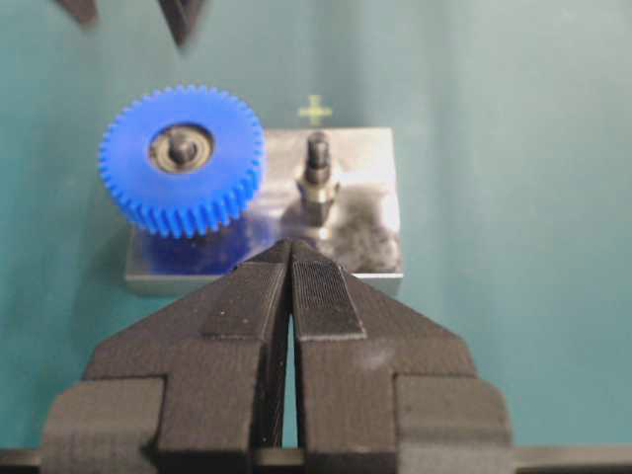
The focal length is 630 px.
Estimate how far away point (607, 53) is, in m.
0.44
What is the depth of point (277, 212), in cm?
35.4
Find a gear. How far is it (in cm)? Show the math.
Location: (183, 158)
Edge pixels: (99, 161), (264, 161)
Span in the image = 264 - 99 = 165 px
Real span ≈ 8.4 cm
Distance from the camera = focal length × real span / span in the image = 630 × 8.4 / 165 = 32.1 cm
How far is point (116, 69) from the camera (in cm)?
44.5
